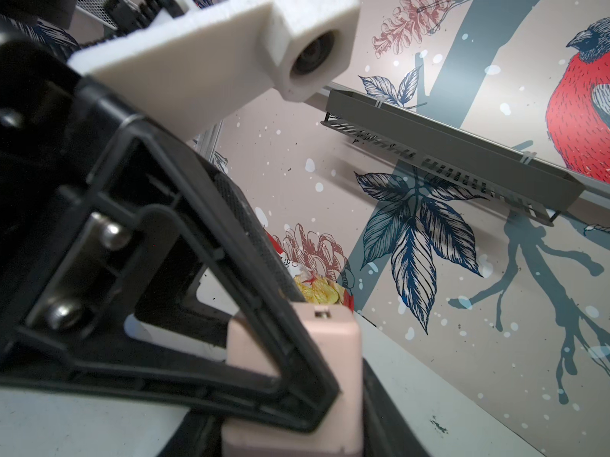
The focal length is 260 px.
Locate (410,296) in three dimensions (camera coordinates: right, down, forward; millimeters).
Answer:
(241, 147, 606)

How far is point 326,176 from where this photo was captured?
2.212 feet

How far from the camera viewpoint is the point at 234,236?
0.212ft

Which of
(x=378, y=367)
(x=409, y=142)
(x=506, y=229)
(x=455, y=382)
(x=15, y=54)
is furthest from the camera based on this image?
(x=455, y=382)

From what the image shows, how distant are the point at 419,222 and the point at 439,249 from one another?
2.63 inches

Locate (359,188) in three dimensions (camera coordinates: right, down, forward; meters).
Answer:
(0.133, -0.093, 0.641)

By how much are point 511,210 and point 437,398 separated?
36.3cm

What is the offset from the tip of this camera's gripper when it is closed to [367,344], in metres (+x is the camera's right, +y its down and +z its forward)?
(0.131, 0.171, 0.437)

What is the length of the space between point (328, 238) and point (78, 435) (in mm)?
552

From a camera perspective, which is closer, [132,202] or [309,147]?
[132,202]

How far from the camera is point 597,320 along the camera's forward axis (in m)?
0.47

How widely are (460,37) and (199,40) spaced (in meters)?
0.65

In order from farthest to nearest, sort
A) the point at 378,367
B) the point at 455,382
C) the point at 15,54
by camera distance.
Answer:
the point at 455,382 → the point at 378,367 → the point at 15,54

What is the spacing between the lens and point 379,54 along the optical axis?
597 mm

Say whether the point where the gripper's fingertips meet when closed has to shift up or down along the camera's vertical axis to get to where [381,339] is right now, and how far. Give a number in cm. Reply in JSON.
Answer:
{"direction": "down", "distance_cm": 17.7}

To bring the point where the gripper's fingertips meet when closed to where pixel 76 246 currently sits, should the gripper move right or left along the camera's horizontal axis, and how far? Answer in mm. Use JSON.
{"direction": "left", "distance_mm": 47}

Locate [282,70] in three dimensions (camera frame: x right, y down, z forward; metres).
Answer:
(-0.008, -0.049, 0.084)

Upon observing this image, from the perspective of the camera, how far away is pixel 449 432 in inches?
16.90

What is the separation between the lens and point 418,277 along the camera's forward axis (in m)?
0.60

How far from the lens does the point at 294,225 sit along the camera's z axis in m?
0.72

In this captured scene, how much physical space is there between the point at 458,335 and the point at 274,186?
1.826 feet

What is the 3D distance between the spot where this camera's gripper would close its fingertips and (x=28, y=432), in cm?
27.5

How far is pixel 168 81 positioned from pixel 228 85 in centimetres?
2.1

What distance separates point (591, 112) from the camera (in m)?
0.46

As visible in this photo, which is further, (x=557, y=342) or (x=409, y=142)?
(x=557, y=342)

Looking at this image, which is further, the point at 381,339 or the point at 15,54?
the point at 381,339

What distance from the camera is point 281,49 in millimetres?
79
